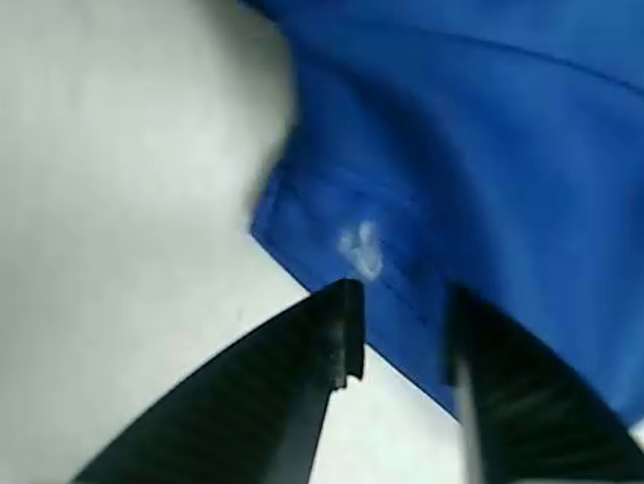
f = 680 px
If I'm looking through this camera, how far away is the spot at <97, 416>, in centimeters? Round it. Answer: approx. 19 centimeters
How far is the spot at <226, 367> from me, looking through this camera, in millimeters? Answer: approx. 109 millimeters
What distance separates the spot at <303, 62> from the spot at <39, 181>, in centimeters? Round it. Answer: approx. 7 centimeters
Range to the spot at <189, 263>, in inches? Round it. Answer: approx. 7 inches
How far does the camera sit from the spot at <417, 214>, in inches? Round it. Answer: approx. 6 inches
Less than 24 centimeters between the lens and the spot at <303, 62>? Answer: yes
